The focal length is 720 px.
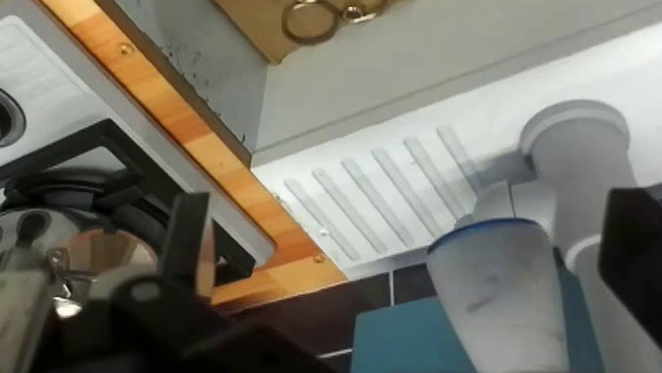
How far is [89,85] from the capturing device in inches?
13.40

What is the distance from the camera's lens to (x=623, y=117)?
355 millimetres

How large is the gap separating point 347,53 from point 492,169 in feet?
0.36

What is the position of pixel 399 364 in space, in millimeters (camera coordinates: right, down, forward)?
(35, 91, 379)

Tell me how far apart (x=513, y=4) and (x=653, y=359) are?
0.601 feet

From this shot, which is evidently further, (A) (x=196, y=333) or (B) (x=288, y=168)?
(B) (x=288, y=168)

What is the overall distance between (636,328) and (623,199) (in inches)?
6.31

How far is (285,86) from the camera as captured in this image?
436 mm

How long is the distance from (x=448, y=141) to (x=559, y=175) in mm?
61

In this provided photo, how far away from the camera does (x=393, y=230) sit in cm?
43.4

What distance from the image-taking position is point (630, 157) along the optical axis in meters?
0.38

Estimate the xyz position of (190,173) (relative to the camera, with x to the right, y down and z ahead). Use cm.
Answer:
(-7.7, -0.7, 39.0)

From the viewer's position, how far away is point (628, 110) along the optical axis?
0.35 m

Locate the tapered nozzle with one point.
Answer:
(506, 305)

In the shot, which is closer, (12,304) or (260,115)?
(12,304)

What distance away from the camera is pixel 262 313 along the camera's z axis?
50.0 centimetres

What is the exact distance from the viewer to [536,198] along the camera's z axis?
0.34m

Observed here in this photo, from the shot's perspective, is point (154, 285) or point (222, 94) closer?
point (154, 285)
